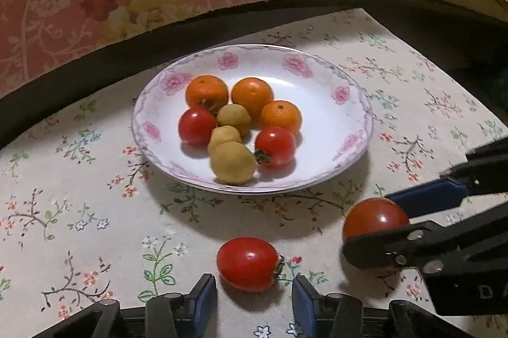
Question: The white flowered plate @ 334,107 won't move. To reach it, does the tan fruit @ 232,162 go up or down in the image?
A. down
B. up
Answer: B.

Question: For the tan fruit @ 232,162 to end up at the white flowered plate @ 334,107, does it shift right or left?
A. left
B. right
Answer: B.

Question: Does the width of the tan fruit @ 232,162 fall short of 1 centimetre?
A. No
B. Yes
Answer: A.

